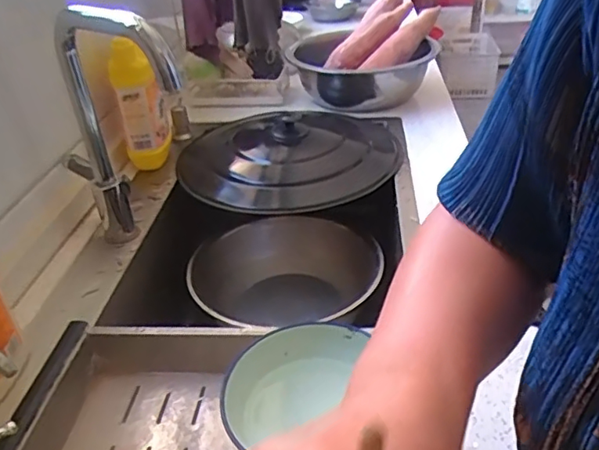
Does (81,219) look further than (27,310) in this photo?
Yes

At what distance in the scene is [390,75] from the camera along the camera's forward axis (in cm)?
104.4

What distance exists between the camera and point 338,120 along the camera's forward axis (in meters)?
1.081

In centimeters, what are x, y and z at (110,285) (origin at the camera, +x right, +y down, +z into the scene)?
(-23.3, 7.4, 67.5)

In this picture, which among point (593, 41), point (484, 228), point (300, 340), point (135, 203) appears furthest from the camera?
point (135, 203)

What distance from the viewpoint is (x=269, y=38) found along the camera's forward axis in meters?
1.139

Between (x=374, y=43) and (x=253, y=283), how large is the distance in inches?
22.66

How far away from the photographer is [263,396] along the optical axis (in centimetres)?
52.6

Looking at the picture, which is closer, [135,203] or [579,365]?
[579,365]

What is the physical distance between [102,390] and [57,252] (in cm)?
21.8

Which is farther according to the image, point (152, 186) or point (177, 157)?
point (177, 157)

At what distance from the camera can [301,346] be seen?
0.555 m

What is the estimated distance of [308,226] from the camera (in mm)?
955

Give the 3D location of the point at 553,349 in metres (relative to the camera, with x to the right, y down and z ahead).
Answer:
(0.120, 0.059, 0.260)

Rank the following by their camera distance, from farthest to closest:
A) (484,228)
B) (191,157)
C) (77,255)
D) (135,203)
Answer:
(191,157) → (135,203) → (77,255) → (484,228)

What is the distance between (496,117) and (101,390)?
49.9cm

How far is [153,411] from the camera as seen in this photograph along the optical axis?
0.564 metres

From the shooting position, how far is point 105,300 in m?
0.658

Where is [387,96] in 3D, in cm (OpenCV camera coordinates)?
(17.6, -25.9, 110.5)

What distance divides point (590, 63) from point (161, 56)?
1.401 feet

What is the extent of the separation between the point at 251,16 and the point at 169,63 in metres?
0.608

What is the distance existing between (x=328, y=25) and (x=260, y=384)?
1.618 metres

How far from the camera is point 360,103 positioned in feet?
3.623
